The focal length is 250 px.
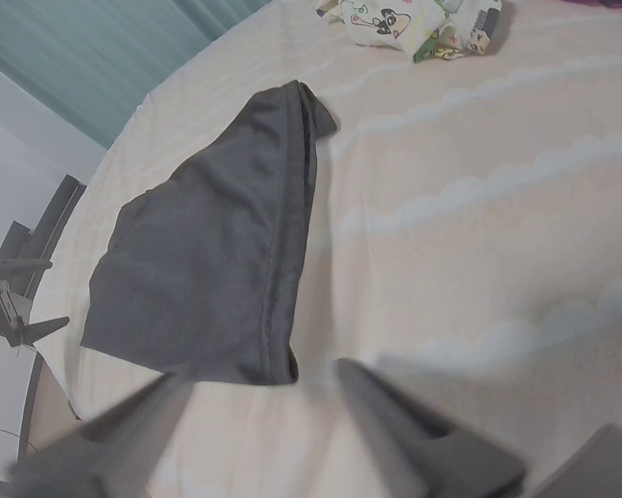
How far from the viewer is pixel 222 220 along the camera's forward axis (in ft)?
0.583

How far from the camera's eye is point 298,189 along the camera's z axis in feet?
0.524

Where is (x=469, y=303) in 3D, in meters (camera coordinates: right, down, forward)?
(0.071, 0.024, 0.103)

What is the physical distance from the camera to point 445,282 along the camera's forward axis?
0.112 metres

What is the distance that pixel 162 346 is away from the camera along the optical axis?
0.159 metres

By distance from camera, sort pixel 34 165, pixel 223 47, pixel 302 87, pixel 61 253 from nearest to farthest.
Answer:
pixel 302 87 → pixel 61 253 → pixel 223 47 → pixel 34 165

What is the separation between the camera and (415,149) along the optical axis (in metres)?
0.150

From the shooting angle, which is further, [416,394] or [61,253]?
[61,253]

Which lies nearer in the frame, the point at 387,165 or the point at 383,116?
the point at 387,165

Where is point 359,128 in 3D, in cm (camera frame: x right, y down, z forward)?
(4.0, -9.1, 18.1)

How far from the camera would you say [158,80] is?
1.371 meters

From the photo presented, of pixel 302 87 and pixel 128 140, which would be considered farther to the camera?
pixel 128 140

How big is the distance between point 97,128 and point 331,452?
9.163 feet

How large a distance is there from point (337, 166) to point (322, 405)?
14.7cm

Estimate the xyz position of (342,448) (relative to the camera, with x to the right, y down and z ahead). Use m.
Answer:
(0.018, 0.089, 0.096)

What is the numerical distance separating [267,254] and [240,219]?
3.9 centimetres

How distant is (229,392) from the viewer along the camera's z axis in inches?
5.18

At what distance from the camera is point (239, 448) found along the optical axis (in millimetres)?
113

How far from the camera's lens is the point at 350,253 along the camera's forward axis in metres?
0.140

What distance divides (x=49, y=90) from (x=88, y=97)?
43.9cm

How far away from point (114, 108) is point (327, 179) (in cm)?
241.8

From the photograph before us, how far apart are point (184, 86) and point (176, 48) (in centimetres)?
108.3

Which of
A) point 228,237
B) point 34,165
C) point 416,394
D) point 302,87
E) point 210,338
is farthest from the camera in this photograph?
point 34,165
